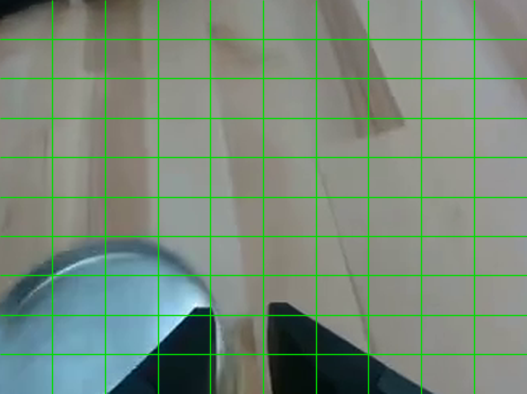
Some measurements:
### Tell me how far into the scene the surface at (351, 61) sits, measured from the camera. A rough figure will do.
0.28m.

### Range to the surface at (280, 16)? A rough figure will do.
0.31m.

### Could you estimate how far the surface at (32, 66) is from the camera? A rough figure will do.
0.33m.

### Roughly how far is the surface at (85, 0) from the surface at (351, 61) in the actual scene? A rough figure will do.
0.20m.

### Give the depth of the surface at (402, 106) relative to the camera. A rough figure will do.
0.26m.

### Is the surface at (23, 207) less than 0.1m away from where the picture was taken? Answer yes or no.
No.

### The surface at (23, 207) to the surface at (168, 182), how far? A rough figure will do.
0.08m.

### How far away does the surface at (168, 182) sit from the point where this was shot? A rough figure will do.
0.26m.

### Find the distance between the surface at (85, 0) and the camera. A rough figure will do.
0.36m.

